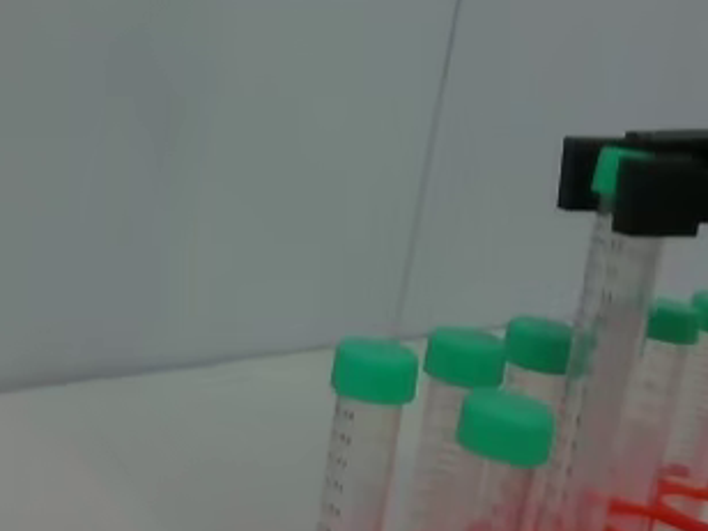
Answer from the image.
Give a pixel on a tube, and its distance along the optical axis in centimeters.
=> [601, 345], 35 centimetres
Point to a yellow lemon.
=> This image doesn't seem to have a yellow lemon in it.
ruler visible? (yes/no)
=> No.
